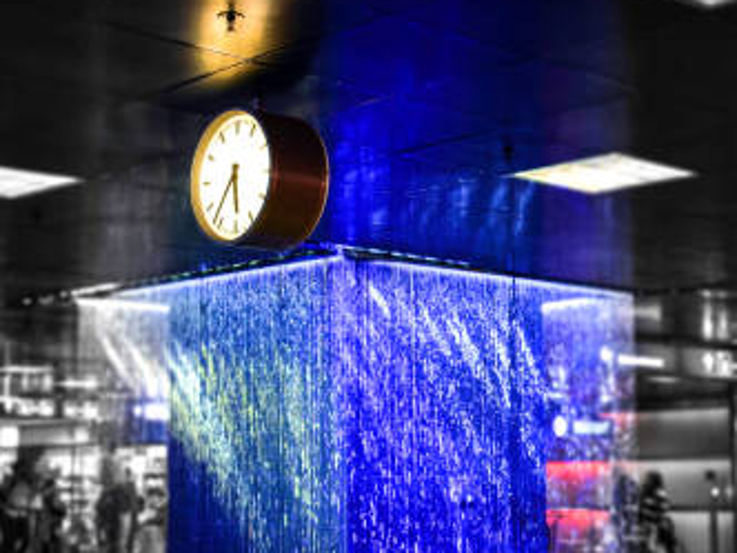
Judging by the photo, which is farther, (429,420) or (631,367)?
(631,367)

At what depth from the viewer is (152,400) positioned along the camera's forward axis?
12.4 m

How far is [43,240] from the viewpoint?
8.95 metres

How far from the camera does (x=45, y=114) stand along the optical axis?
615 centimetres

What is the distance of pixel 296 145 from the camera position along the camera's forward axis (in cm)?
522

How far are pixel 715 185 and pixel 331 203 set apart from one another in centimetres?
226

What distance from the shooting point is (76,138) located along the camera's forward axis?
6.55 meters

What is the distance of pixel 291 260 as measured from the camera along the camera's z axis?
818cm

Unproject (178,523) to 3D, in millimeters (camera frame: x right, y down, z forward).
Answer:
(-1292, 1678, 8863)

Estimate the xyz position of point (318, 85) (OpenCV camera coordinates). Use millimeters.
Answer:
(-220, -843, 5791)

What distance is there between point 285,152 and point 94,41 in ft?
2.82

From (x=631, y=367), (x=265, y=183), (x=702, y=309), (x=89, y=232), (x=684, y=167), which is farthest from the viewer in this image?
(x=631, y=367)

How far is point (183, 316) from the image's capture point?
9102mm

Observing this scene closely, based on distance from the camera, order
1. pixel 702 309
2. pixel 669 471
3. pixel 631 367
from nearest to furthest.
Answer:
pixel 702 309, pixel 631 367, pixel 669 471

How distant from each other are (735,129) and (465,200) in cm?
181

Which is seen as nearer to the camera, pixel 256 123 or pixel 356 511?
pixel 256 123

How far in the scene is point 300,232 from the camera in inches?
208

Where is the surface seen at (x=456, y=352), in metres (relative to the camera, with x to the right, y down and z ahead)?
(0.58, 0.50, 8.55)

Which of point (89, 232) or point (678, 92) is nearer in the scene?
point (678, 92)

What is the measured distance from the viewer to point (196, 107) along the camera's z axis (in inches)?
240

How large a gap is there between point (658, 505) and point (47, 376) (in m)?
8.96

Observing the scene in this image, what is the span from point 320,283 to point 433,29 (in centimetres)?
314

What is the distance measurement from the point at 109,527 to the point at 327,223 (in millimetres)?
5038
